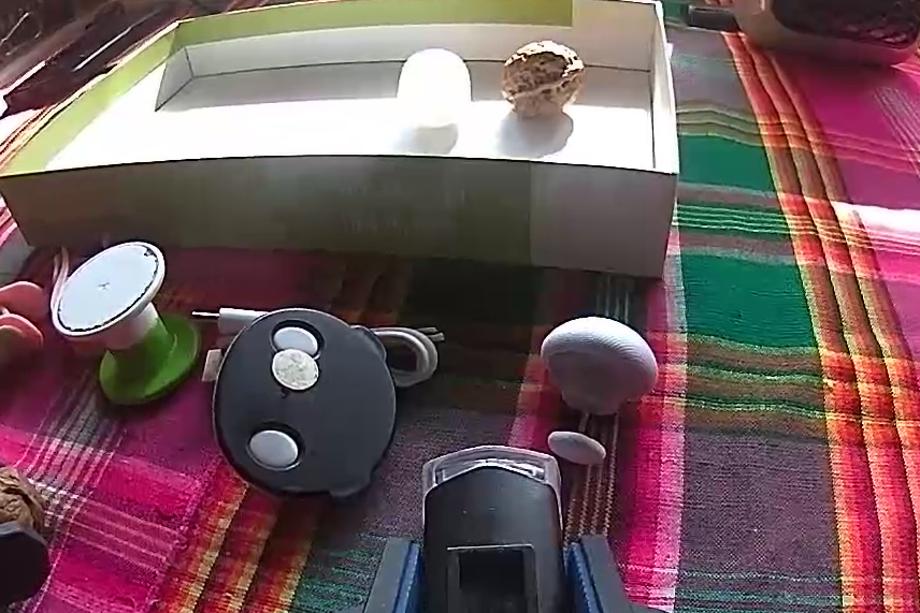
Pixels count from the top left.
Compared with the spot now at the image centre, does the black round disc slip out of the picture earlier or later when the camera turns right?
Earlier.
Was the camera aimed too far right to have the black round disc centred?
Yes.
